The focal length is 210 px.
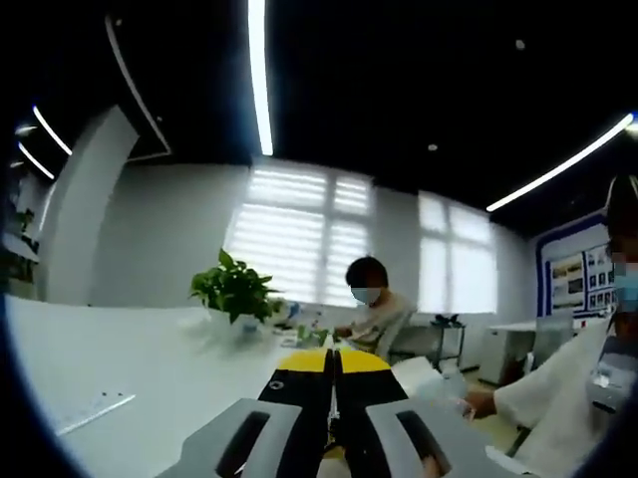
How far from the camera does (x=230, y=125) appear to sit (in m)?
2.109

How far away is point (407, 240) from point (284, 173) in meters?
1.837

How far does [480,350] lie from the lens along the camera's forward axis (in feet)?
7.965

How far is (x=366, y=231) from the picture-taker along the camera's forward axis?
102.99 inches

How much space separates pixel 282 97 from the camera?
1.789 meters

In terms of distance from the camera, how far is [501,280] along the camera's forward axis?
2780 mm

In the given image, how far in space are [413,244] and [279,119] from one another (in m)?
2.309

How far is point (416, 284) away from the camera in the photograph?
2.504 meters

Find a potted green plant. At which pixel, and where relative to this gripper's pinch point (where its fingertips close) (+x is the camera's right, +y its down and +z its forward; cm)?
[232, 289], offset (-37.3, 9.4, 62.6)

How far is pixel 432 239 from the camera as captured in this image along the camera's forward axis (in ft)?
8.875

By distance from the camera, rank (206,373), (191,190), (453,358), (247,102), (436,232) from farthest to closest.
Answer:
(436,232)
(191,190)
(453,358)
(247,102)
(206,373)

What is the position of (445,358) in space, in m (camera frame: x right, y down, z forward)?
(1.474, 1.356, 2.164)

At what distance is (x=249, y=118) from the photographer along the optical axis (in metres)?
2.026

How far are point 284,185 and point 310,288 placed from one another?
133.0 centimetres

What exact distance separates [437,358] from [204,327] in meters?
2.590

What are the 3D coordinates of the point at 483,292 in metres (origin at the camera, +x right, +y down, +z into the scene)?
(2.445, 0.640, 2.661)

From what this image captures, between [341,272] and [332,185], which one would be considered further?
[332,185]

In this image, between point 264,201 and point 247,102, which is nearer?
point 247,102

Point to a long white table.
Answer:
(120, 363)
